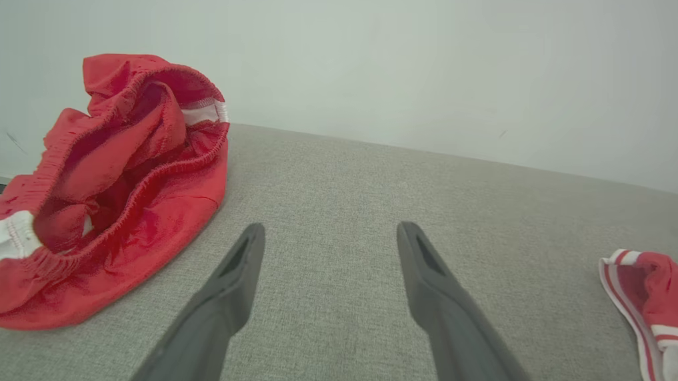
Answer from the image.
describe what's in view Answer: Two gripper fingers reach over a grey fabric-like surface against a pale wall, with a large bunched red cloth item on the left and a smaller red and white one at the right edge.
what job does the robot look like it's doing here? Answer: probably handling or sorting clothes
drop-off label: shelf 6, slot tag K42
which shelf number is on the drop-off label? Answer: shelf 6
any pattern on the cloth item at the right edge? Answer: Yes, it has red and white stripes along its edge.
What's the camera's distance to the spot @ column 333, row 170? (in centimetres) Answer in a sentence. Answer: I'd say 35.3 centimetres.
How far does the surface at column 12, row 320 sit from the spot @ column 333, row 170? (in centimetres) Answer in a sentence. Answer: The distance is about 27.7 centimetres.
